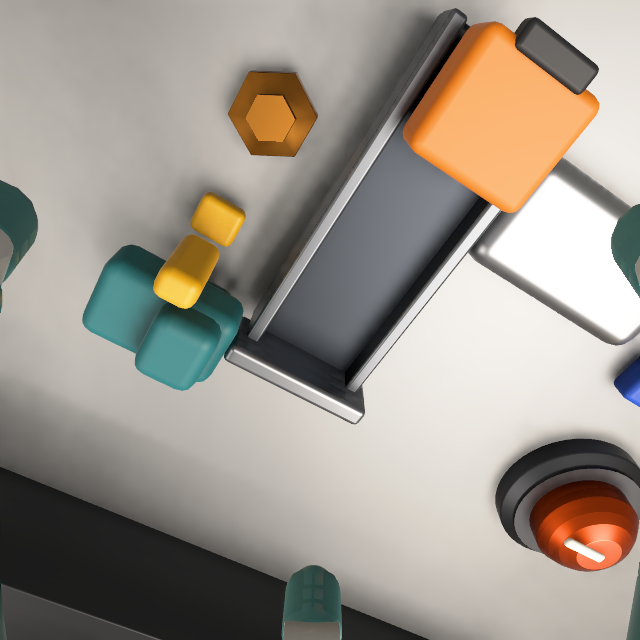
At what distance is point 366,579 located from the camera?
26.43 inches

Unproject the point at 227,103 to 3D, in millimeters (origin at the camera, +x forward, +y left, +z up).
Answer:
(404, 72, 168)

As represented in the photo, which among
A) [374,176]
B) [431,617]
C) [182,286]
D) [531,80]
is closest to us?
[531,80]

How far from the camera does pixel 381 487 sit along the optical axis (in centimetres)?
59.4

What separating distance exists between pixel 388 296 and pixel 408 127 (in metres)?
0.150

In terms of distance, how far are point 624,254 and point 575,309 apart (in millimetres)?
360

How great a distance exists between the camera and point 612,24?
1.227 ft

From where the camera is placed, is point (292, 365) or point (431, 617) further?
point (431, 617)

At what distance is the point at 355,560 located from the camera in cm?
65.4

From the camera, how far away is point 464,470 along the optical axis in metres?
0.579

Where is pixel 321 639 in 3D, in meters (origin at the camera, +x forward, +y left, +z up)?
(0.146, 0.000, -0.090)

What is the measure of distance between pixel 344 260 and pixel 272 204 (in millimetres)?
80

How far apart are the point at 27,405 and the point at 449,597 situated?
569 millimetres

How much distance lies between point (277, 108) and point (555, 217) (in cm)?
22.3

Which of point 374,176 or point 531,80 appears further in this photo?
point 374,176

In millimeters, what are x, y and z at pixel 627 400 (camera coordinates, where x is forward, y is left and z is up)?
(530, -313, -82)

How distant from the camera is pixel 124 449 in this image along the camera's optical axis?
1.881 ft

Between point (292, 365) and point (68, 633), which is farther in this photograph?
point (68, 633)

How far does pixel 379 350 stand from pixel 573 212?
0.183 metres

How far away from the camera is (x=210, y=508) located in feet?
2.017

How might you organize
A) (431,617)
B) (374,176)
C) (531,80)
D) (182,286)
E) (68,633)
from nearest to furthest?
1. (531,80)
2. (182,286)
3. (374,176)
4. (68,633)
5. (431,617)

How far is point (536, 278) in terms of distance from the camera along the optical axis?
0.420 metres

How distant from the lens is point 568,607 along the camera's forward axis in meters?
0.691
